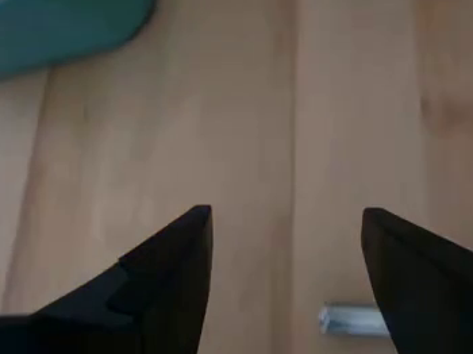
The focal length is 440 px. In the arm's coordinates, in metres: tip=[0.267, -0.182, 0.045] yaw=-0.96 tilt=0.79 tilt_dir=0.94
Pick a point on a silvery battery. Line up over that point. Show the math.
Silvery battery: pixel (353, 320)
Spot straight below the gripper: (323, 256)
Offset right in the image: about 0.010 m
Offset up in the image: about -0.021 m
Image right, in the arm's axes = (cos(yaw), sin(yaw)) = (cos(-0.96), sin(-0.96)) = (0.574, -0.819)
Image up, in the arm's axes = (-sin(yaw), cos(yaw)) = (0.819, 0.574)
Move = offset right * image right + offset up * image up = 0.010 * (0.574, -0.819) + (-0.021) * (0.819, 0.574) = (-0.011, -0.020) m
Target = tip + move = (0.267, -0.182) + (-0.011, -0.020) = (0.256, -0.202) m
Length of the move = sqrt((-0.011)^2 + (-0.020)^2) = 0.023 m
Already lined up (within 0.02 m)? 0.023 >= 0.02, so no
